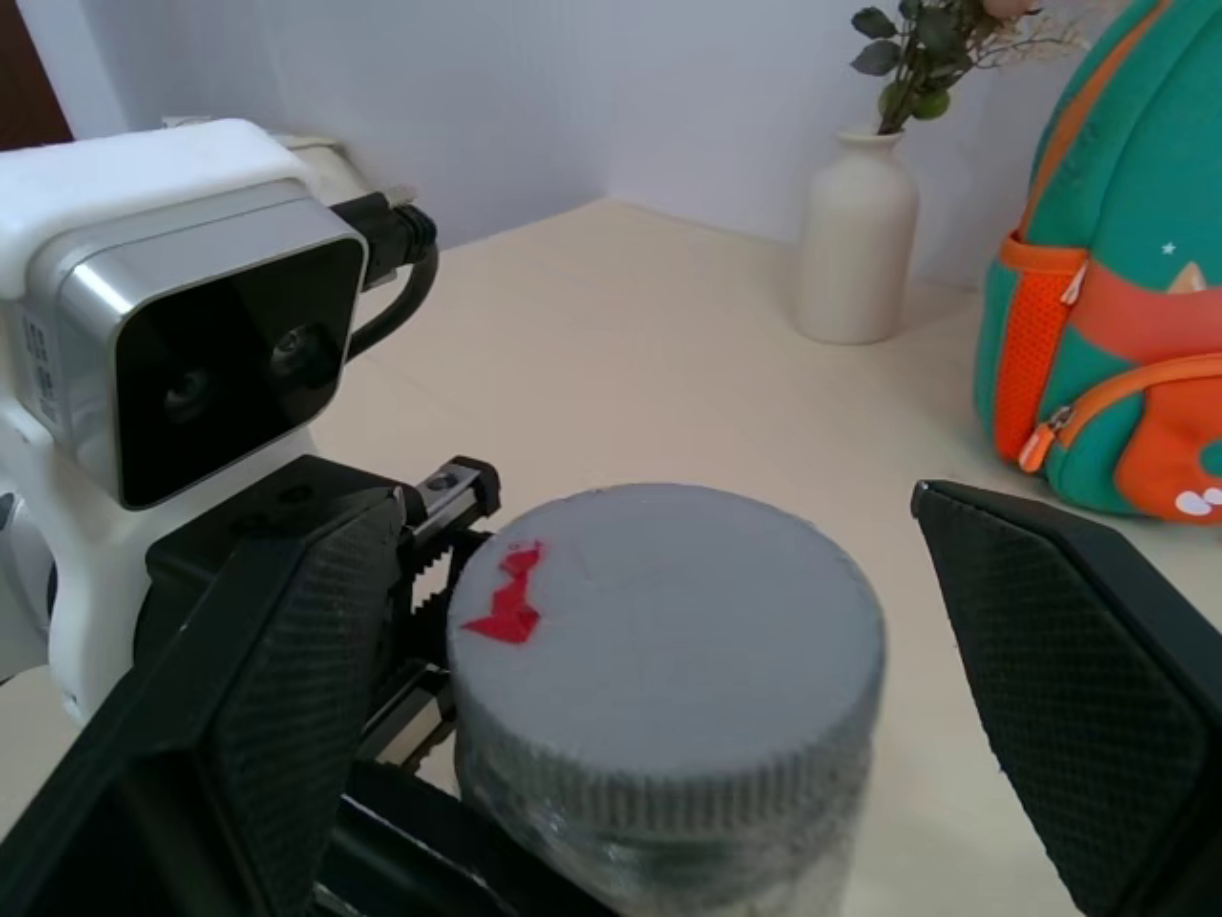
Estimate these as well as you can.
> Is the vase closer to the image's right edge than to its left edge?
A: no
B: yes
B: yes
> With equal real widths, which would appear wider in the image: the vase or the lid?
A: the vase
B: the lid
B: the lid
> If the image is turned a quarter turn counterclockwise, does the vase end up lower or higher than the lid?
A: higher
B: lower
A: higher
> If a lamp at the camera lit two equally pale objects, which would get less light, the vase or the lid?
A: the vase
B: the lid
A: the vase
